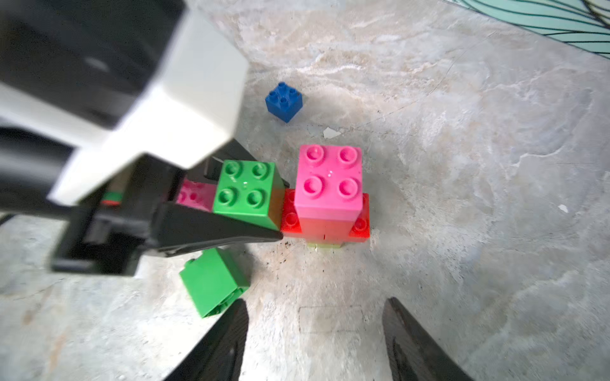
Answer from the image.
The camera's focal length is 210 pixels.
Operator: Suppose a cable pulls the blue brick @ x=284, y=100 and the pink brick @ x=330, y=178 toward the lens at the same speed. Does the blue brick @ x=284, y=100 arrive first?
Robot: No
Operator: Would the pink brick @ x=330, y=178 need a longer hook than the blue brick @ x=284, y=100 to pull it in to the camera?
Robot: No
